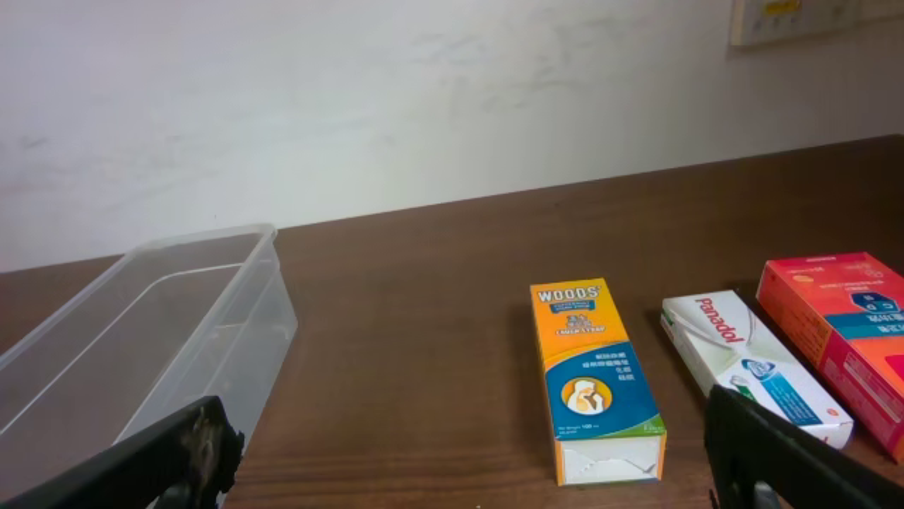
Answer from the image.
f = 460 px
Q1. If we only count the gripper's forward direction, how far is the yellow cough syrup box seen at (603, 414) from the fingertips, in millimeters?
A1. Approximately 111 millimeters.

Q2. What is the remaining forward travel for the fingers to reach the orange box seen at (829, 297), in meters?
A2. Approximately 0.18 meters.

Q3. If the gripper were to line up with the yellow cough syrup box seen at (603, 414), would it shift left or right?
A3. Right.

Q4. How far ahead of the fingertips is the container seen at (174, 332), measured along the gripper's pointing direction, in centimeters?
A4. Approximately 28 centimeters.

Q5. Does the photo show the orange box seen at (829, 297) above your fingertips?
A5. Yes.

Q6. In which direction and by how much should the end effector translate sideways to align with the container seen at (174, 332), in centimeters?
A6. 26 centimeters to the left.

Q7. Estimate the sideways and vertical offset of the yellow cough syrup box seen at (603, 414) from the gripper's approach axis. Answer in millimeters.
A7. 81 millimeters to the right, 105 millimeters down.

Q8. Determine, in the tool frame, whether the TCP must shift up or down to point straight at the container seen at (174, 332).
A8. Down.

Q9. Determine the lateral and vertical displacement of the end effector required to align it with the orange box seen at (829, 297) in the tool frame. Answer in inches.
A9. 10 inches to the right, 3 inches down.

